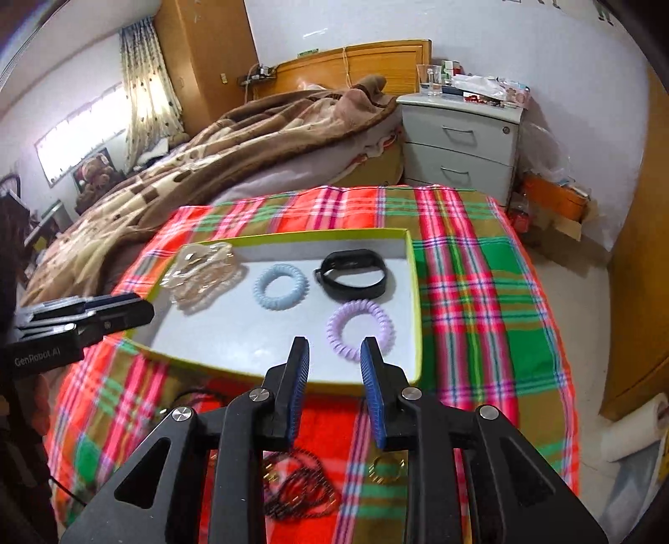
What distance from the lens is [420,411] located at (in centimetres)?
6.6

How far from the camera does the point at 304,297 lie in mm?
240

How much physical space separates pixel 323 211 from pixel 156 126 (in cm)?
260.0

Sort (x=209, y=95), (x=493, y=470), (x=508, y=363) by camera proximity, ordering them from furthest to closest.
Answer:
1. (x=209, y=95)
2. (x=508, y=363)
3. (x=493, y=470)

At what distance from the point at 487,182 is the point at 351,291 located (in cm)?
73.0

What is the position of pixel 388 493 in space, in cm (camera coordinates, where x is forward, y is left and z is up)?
(12.0, -3.6, -13.5)

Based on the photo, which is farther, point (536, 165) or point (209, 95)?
point (209, 95)

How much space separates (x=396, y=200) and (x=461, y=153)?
1.814 feet

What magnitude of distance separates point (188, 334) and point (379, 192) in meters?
0.30

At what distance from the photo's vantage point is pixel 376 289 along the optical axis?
0.22 metres

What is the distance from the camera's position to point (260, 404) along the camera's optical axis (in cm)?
7.0

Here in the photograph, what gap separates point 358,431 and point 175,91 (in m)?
2.80

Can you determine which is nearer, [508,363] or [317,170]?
[508,363]

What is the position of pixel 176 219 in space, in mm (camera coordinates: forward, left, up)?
(424, 304, 119)

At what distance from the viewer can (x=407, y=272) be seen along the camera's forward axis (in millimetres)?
242

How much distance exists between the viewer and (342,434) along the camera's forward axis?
0.502 feet

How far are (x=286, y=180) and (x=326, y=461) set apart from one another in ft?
1.93

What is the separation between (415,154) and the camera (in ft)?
2.56

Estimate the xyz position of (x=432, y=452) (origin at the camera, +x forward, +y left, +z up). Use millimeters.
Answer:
(50, -25, -43)

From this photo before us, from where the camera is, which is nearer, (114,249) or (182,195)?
(114,249)

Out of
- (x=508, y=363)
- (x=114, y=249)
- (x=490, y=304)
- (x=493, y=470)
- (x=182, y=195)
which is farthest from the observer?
(x=182, y=195)

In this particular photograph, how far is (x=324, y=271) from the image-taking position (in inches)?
9.50

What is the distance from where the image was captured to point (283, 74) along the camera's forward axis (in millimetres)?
1342
